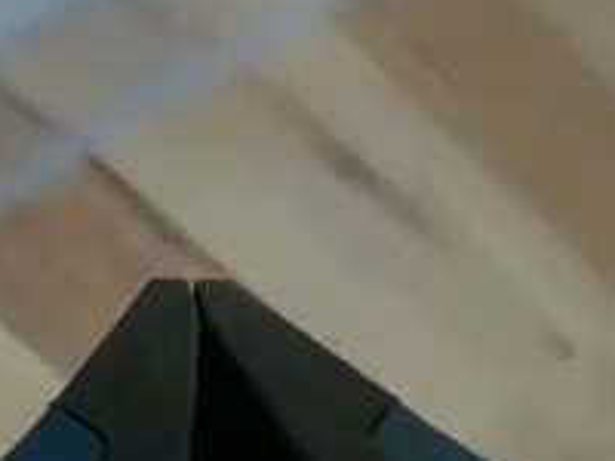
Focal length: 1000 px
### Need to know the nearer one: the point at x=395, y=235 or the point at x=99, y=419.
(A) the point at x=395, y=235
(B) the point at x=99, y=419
B

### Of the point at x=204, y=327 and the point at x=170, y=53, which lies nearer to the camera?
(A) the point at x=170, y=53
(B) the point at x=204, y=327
B

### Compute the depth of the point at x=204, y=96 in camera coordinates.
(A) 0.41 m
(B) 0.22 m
B

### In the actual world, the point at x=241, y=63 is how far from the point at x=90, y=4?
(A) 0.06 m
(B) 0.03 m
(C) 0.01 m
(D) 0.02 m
B

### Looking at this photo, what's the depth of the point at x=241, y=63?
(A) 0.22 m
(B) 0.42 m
A

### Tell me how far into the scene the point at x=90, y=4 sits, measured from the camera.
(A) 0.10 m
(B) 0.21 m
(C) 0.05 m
B

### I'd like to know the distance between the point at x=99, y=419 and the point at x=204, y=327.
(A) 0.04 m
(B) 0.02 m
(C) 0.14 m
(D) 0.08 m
B

